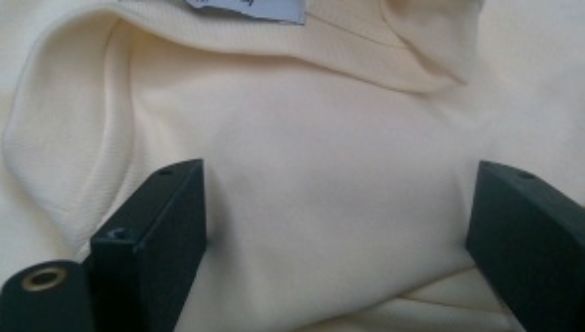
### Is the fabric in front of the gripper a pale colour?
Yes, the fabric is a pale cream colour.

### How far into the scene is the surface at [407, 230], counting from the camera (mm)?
89

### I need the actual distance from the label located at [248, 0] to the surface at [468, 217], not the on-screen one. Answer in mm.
72

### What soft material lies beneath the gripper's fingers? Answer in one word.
Fabric

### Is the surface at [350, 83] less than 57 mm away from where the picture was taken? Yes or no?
no

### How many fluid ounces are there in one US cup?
There are 8 US fluid ounces in one US cup.

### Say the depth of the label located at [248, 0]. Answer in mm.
103

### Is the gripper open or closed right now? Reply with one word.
Open

